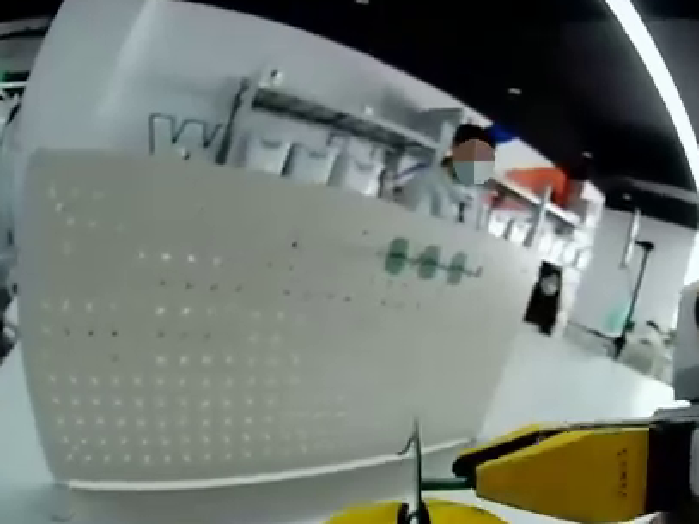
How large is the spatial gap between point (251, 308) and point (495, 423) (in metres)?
0.60

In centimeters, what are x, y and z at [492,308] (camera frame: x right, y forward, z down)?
(22.4, 54.1, 6.9)

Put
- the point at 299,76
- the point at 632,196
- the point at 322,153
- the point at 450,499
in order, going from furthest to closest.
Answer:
the point at 632,196
the point at 299,76
the point at 322,153
the point at 450,499

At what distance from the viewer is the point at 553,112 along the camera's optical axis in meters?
3.06

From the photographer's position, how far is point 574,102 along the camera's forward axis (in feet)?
9.05

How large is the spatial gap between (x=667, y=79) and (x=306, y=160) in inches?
97.84

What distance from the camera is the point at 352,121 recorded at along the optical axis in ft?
8.59

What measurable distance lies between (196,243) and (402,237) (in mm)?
234

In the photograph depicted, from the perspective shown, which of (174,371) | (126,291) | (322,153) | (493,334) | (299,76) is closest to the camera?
(126,291)

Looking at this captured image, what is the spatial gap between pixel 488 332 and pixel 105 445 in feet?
1.88

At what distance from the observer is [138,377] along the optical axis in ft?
1.06

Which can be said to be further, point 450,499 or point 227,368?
point 450,499

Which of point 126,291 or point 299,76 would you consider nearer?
point 126,291

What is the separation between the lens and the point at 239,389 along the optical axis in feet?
1.25

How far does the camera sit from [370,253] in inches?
16.52

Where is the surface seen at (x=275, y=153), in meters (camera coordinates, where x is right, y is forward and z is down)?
(-0.464, 2.160, -0.672)

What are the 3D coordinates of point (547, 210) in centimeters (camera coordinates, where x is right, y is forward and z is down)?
(218.1, 367.6, -66.1)

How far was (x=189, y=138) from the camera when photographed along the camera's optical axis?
2454 millimetres

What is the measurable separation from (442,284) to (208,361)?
311 millimetres

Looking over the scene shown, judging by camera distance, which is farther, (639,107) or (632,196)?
(632,196)

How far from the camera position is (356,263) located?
0.41 metres

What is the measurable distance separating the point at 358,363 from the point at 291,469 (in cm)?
17.7

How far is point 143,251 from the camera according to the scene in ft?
1.01
